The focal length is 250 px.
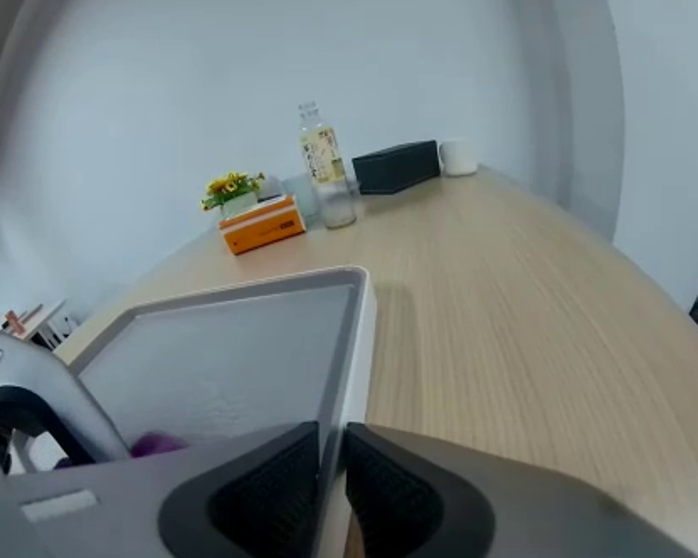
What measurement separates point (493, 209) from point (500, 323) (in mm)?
274

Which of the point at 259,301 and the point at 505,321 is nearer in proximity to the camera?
the point at 505,321

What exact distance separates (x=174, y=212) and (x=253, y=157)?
1.542 ft

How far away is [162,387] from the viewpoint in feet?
0.547

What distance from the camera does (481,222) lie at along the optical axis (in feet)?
1.103

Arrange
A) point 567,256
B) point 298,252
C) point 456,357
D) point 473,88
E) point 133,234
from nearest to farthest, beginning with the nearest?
point 456,357
point 567,256
point 298,252
point 473,88
point 133,234

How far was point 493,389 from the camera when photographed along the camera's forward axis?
0.130 metres

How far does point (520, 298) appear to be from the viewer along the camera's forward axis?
18.8 centimetres

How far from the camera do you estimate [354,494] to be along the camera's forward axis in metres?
0.085

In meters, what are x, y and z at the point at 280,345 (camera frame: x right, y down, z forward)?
(-0.052, 0.050, 0.183)

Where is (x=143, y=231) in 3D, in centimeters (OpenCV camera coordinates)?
(-101.1, -25.8, 104.4)

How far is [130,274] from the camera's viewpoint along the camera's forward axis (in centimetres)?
121.1

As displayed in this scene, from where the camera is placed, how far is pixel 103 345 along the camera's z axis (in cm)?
26.3

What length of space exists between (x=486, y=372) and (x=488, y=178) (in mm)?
563

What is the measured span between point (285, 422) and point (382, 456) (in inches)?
3.08

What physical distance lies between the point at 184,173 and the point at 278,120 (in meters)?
0.459

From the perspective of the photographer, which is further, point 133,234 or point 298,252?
point 133,234

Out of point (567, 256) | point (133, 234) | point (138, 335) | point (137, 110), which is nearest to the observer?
point (567, 256)

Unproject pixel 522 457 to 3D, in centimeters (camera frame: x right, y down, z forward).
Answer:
(8.5, 8.4, 9.2)

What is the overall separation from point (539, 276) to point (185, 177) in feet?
3.801

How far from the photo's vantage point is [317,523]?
0.078 metres

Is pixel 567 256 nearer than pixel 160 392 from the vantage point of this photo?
No

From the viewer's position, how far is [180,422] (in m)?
0.136
